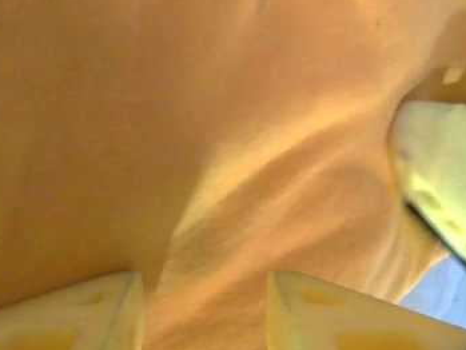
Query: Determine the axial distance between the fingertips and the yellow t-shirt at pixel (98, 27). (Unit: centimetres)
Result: Approximately 0.9 cm.
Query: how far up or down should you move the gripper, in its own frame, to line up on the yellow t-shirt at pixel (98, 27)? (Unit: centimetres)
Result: 4.2 cm up.
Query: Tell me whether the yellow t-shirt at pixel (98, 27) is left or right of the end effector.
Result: left
